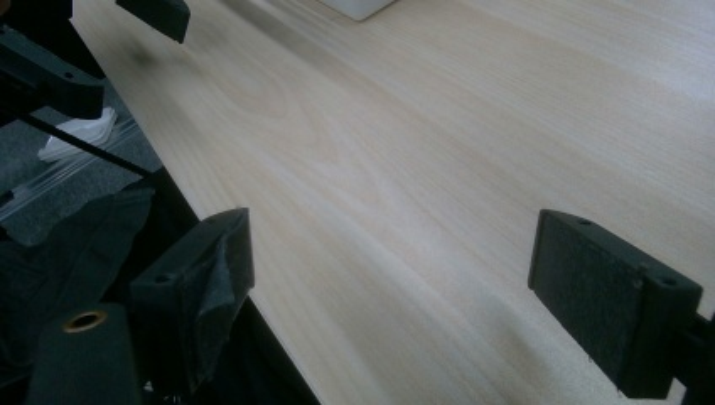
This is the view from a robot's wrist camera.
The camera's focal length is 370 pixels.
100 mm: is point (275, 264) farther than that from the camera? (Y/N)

Y

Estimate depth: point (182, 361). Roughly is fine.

Point (182, 361) appears at a camera distance of 62 mm.

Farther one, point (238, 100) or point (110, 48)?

Given point (238, 100) and point (110, 48), the farther one from the lens is point (110, 48).

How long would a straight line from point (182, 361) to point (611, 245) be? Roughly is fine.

The real-world distance between point (182, 361) and point (611, 245) is approximately 84 mm.

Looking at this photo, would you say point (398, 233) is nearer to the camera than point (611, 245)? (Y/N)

N

